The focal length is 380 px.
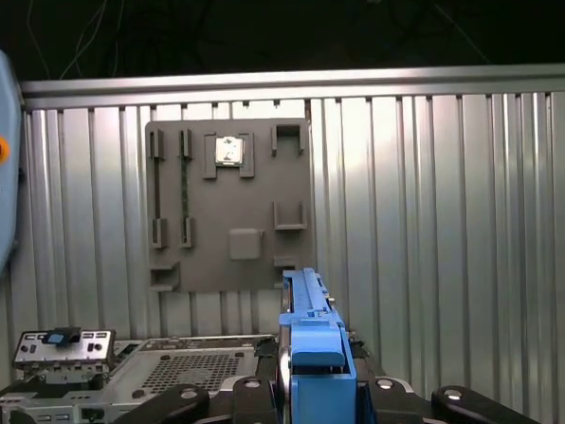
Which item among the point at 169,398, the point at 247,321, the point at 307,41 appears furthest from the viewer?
the point at 307,41

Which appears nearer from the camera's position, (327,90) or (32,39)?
(327,90)

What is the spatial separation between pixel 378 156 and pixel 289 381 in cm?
40.8

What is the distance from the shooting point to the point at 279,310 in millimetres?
483

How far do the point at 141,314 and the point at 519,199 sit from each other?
1.701 ft

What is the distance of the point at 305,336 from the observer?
0.401 ft

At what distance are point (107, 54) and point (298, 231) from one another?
1189mm

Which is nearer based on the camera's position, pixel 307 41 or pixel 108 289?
pixel 108 289

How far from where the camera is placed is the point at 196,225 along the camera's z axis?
47.4 cm

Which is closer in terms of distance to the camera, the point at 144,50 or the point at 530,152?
the point at 530,152

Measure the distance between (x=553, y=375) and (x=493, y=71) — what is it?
41.1cm

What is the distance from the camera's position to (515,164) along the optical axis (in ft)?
1.603

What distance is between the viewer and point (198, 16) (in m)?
1.297

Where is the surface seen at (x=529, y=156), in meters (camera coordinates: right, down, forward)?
(0.326, -0.074, 0.490)

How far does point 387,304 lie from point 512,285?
17.0 cm

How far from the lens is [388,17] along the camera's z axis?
1305 millimetres

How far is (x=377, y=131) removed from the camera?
487 mm

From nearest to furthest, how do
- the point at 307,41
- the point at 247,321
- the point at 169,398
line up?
the point at 169,398
the point at 247,321
the point at 307,41

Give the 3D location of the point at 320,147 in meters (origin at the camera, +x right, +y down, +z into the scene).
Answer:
(0.050, -0.083, 0.486)

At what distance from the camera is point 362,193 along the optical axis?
0.486m

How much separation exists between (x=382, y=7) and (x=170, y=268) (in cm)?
125.7

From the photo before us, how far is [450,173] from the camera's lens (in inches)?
19.21

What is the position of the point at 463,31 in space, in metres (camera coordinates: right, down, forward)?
(0.634, -0.631, 1.314)
